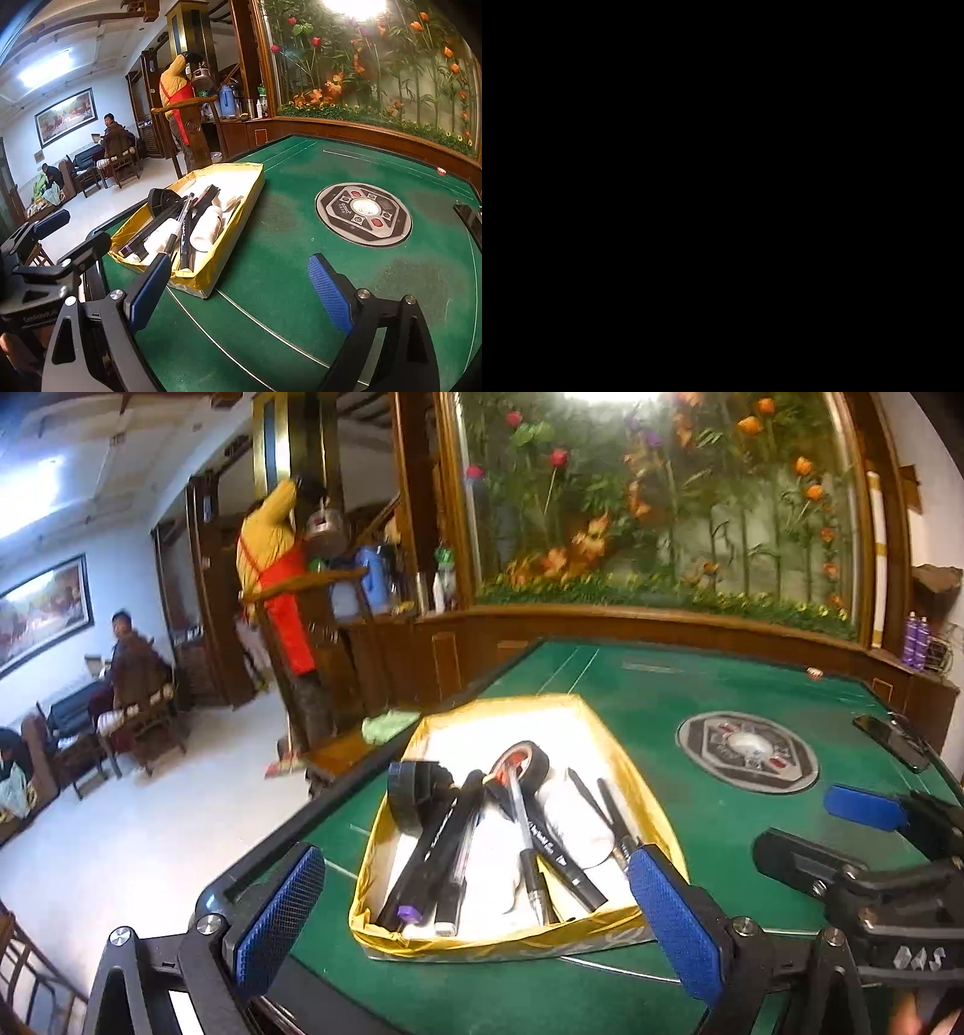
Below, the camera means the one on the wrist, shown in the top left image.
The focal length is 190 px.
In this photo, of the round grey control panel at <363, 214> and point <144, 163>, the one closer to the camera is the round grey control panel at <363, 214>.
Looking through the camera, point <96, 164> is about 2481 mm away.
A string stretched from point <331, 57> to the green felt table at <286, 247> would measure 1430 mm.
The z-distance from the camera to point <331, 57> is 905 mm.
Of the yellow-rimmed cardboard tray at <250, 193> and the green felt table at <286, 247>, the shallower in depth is the green felt table.
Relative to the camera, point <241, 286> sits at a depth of 199 mm.
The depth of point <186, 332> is 153 mm.
